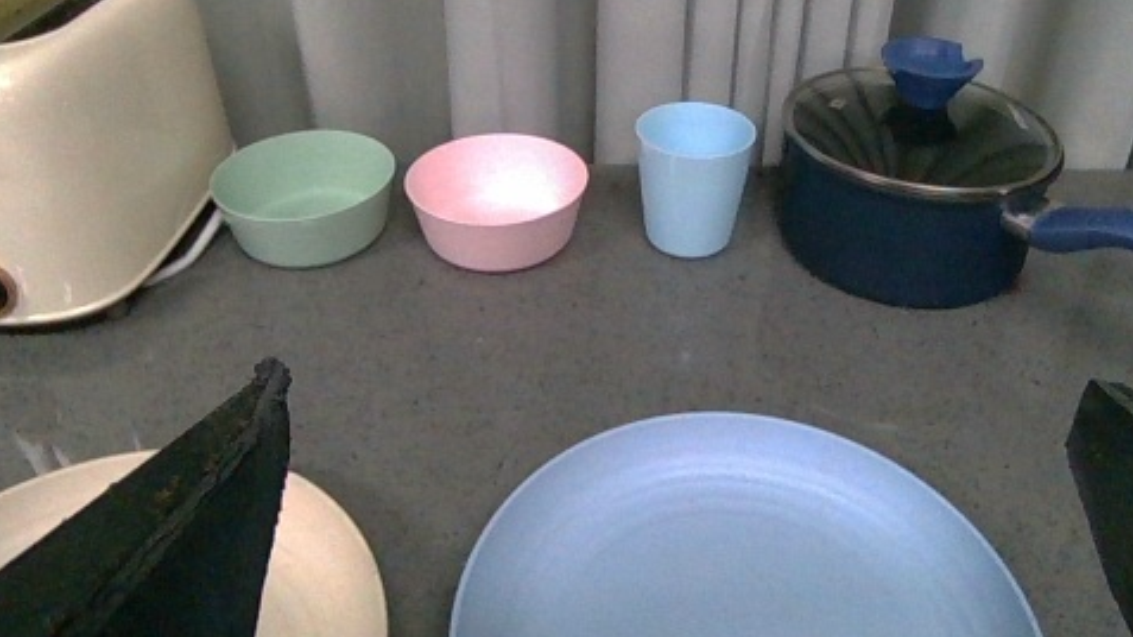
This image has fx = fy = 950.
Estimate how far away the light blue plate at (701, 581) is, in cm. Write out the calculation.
Real size ≈ 22.1 cm
Edges: (461, 583), (1015, 583)
Apparent size = 1015 - 461 = 554 px
Depth = focal length · real size / apparent size = 950 · 22.1 / 554 = 37.9 cm
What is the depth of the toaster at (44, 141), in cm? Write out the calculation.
Real size ≈ 15.5 cm
Edges: (7, 38), (106, 308)
Apparent size = √((106 - 7)² + (308 - 38)²) = 288 px
Depth = focal length · real size / apparent size = 950 · 15.5 / 288 = 51.1 cm
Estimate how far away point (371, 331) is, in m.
0.545
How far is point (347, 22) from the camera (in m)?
0.657
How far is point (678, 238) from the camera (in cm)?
60.7
